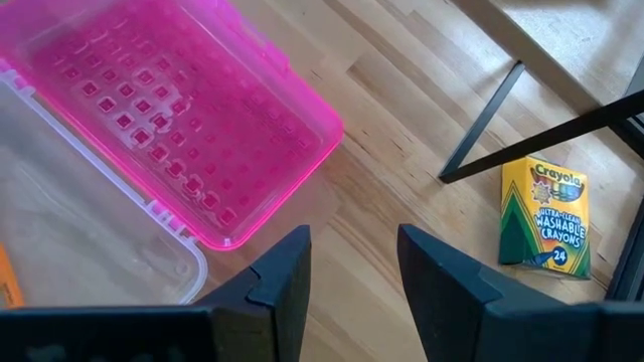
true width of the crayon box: 7.8 centimeters.
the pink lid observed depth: 25.0 centimeters.
